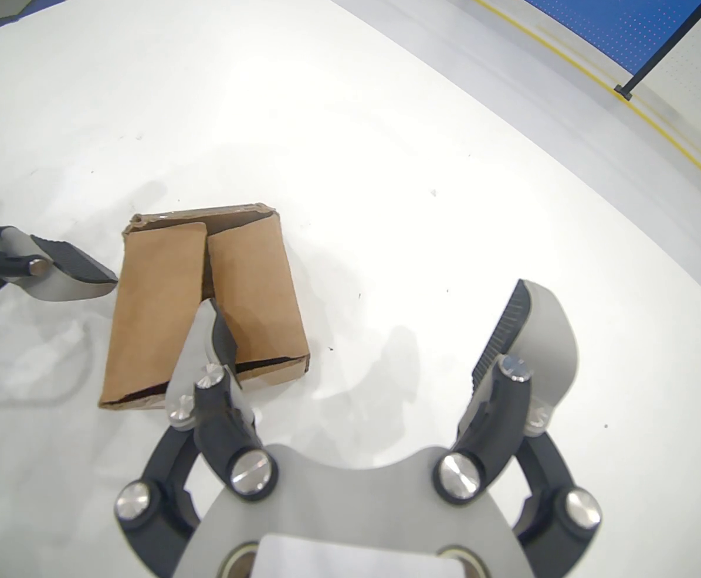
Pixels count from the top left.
Q1. Which is the closer of the two, the worktop at <378, 163> or point <126, 565>?
A1. point <126, 565>

Q2. Which has the larger depth value, point <596, 24> or point <605, 313>?
A2. point <596, 24>

Q3. Depth comparison between point <189, 91> and point <564, 193>: which is farther?
A3. point <564, 193>

Q4. Length of the straight line joining point <605, 313> and the worktop at <378, 163>? Measure in centimeters. Just the number.
A4. 27.1

